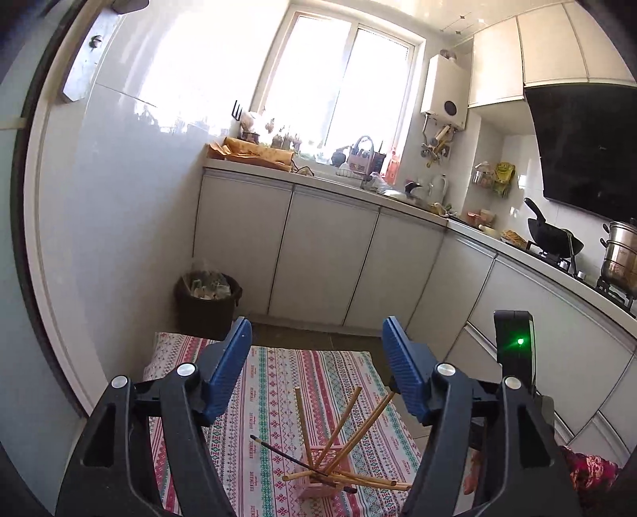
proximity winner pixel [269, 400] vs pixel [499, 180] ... Pixel [269, 400]
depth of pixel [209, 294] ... 948 millimetres
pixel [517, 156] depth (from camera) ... 1127 millimetres
